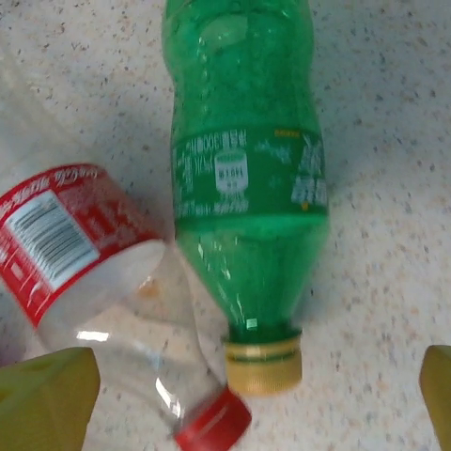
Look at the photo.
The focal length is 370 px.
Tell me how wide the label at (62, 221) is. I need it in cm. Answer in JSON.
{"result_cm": 5.6}
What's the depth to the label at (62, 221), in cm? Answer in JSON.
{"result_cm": 13.5}
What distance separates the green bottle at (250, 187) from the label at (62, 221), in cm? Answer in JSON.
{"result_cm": 7.2}
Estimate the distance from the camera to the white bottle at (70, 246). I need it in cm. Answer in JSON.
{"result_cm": 13.2}
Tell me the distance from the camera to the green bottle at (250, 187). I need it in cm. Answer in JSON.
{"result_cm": 11.9}
